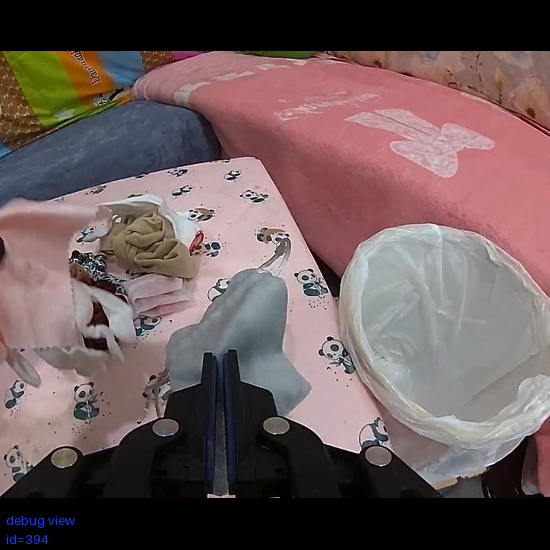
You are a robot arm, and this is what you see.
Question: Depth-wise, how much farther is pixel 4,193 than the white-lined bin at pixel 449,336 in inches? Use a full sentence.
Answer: The difference in camera distance, pixel 4,193 minus the white-lined bin at pixel 449,336, is 3.5 inches.

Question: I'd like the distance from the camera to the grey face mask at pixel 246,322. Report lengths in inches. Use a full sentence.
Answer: The camera's distance to the grey face mask at pixel 246,322 comes out to 5.5 inches.

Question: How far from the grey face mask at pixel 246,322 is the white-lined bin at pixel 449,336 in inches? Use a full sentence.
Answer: The distance of the white-lined bin at pixel 449,336 from the grey face mask at pixel 246,322 is about 15.1 inches.

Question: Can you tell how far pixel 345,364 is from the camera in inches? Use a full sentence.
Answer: The image puts pixel 345,364 at a depth of 9.6 inches.

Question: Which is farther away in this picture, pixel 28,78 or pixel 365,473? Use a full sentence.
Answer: Comparing how far pixel 28,78 and pixel 365,473 are from the camera, the farther is pixel 28,78.

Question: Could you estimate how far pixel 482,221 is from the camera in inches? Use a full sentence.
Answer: From the lens, pixel 482,221 is about 12.7 inches away.

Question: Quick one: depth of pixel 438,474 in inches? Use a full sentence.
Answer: The depth of pixel 438,474 is 8.6 inches.

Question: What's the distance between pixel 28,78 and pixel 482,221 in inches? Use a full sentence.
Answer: The 3D distance between pixel 28,78 and pixel 482,221 comes to 42.8 inches.

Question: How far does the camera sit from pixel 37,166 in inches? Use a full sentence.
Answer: Along the camera's viewing axis, pixel 37,166 is 23.2 inches out.

